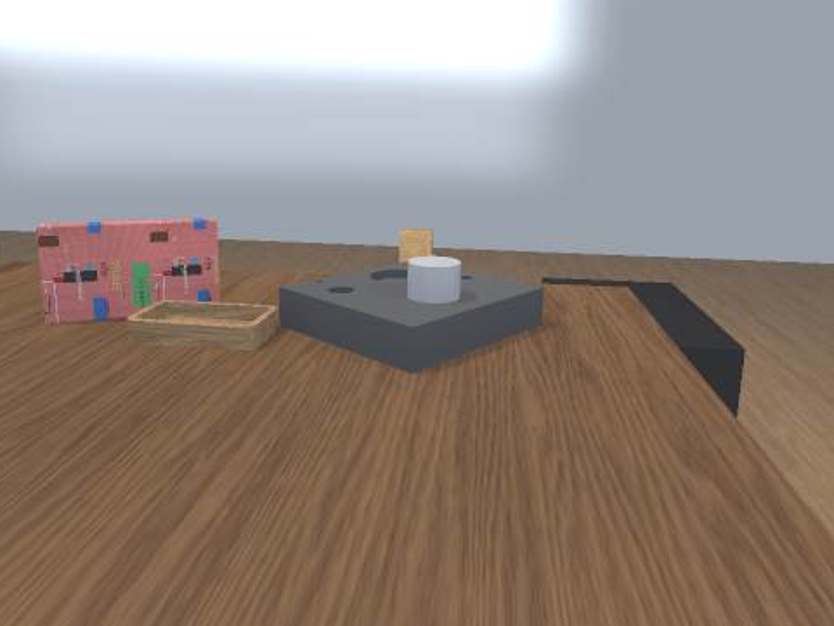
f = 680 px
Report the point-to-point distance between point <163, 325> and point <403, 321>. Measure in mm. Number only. 185
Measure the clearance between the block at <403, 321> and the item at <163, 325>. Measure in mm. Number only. 5
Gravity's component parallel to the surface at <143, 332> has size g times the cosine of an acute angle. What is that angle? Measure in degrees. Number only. 0
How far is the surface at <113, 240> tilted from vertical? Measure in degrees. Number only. 0
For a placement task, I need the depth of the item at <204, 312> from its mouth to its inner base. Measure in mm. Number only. 12
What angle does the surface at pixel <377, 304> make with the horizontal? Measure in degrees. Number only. 0
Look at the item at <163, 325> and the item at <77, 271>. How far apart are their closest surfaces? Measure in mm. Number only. 19
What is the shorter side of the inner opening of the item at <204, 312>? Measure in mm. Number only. 49
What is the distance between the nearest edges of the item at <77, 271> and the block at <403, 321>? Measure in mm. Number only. 75
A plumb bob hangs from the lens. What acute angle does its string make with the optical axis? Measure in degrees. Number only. 74
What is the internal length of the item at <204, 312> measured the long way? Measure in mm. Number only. 91
